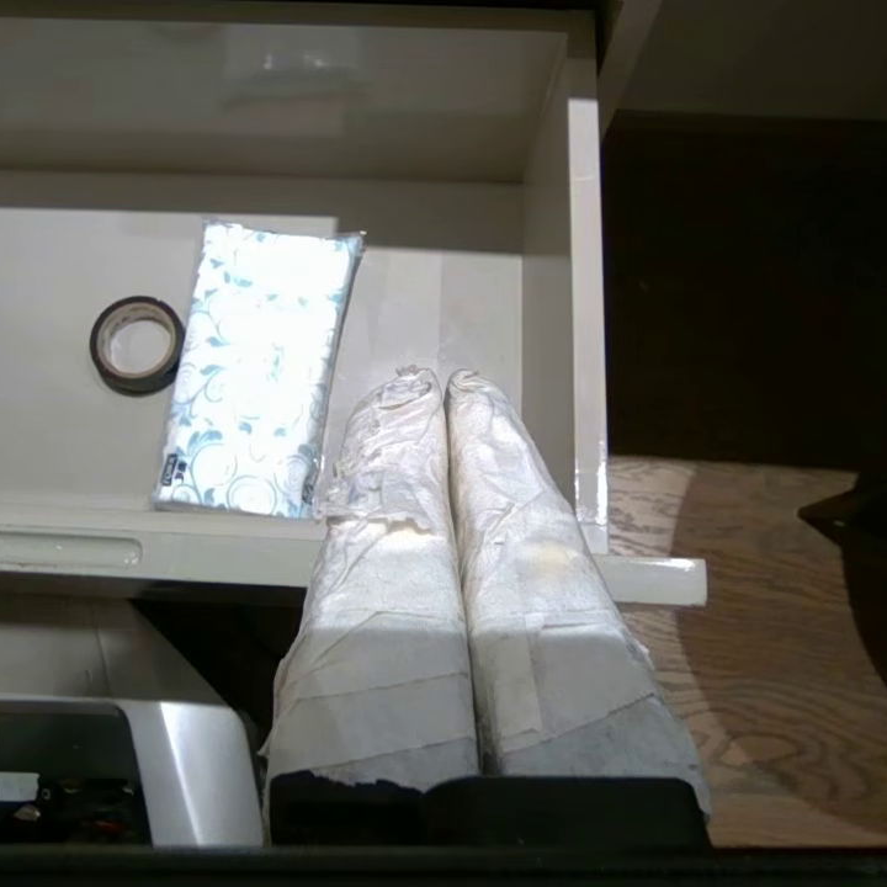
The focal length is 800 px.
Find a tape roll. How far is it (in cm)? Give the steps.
Pixel: (136, 309)
Opposite edges: (137, 296), (137, 394)
Size in the image = 394 − 296 = 98 px
Physical size ≈ 7.0 cm
Depth = focal length × physical size ÷ size in the image = 800 × 7.0 ÷ 98 = 57.1 cm
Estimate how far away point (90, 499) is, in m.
0.522
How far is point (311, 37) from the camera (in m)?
0.435
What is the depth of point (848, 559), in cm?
88.3
